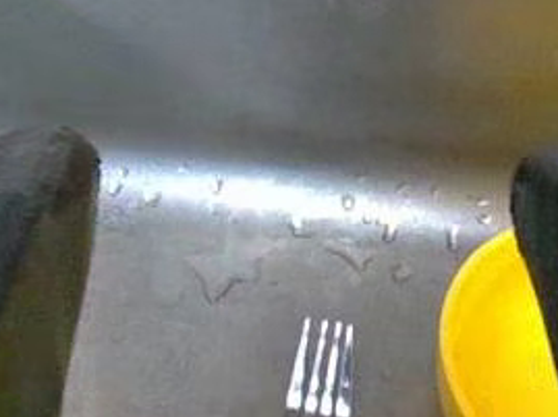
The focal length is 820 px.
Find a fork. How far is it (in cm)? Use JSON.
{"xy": [316, 401], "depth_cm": 30.1}
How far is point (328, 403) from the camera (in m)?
0.30
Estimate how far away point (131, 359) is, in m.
0.32
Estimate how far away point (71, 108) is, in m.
0.33
